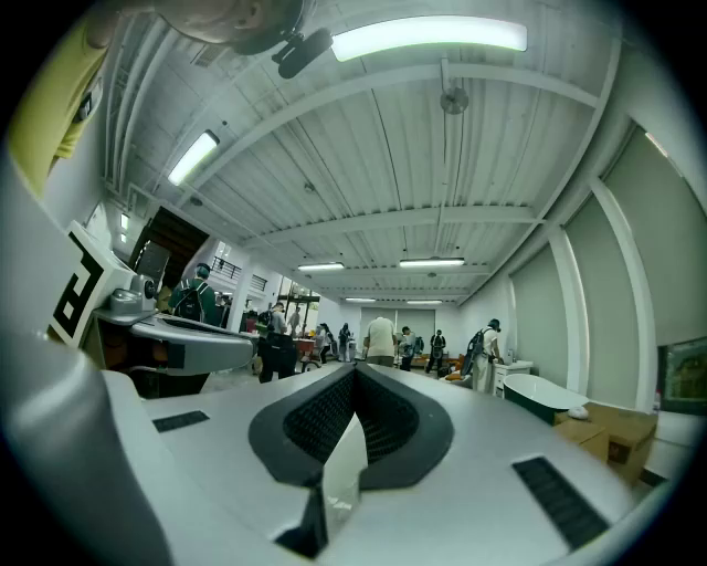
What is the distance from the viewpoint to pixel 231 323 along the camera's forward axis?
320.0cm

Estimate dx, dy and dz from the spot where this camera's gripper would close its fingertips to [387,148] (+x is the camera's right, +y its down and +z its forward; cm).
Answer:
(34.2, -141.8, 131.8)

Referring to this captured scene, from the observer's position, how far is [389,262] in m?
3.891

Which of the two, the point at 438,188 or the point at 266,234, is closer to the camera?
the point at 438,188

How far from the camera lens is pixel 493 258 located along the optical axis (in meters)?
3.003

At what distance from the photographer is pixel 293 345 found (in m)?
1.826

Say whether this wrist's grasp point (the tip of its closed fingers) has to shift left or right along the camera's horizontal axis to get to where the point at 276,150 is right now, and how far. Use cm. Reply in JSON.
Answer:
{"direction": "left", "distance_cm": 86.8}

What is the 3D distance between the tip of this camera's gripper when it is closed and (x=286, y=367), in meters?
2.091

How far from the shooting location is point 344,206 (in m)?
2.327

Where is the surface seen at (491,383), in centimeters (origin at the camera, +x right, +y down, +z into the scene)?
(240.3, 177.4, 218.0)

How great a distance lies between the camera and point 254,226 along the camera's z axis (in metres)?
2.953

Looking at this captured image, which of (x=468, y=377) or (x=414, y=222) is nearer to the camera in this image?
(x=414, y=222)

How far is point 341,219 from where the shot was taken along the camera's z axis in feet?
8.437

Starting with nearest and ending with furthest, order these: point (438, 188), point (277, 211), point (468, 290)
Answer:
point (438, 188)
point (277, 211)
point (468, 290)

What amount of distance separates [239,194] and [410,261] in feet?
10.263

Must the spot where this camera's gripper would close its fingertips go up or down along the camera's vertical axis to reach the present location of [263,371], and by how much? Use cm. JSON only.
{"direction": "down", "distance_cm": 106.7}

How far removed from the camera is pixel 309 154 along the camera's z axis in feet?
5.096

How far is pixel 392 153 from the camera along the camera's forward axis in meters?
1.468

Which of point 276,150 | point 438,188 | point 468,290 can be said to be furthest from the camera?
point 468,290

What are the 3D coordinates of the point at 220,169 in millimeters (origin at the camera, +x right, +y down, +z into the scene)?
(-1822, -1533, 1648)

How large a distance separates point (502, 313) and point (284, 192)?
189.90 inches

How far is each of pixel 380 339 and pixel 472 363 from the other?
174.8 centimetres

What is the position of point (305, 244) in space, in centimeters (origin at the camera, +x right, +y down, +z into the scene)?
(-106.6, -81.6, 351.6)

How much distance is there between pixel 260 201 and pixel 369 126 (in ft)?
6.489

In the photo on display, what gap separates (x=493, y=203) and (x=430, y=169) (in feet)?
3.538

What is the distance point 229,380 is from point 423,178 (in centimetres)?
421.0
